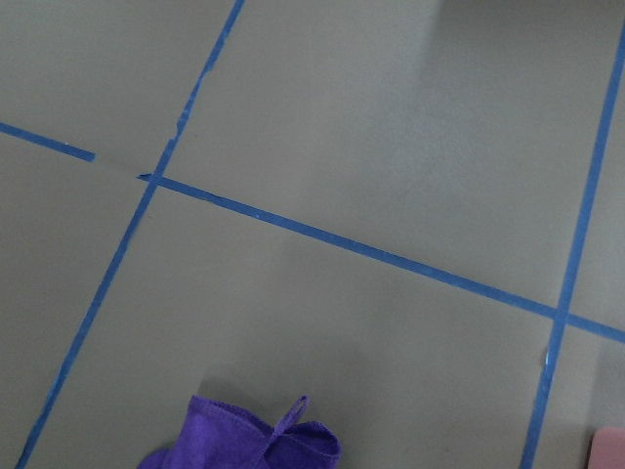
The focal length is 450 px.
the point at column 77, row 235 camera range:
44.3 centimeters
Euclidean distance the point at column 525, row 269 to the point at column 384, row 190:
14.6 centimeters
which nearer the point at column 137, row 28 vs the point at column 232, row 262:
the point at column 232, row 262
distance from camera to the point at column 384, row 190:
43.5 centimeters
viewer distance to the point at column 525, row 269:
40.7 centimeters
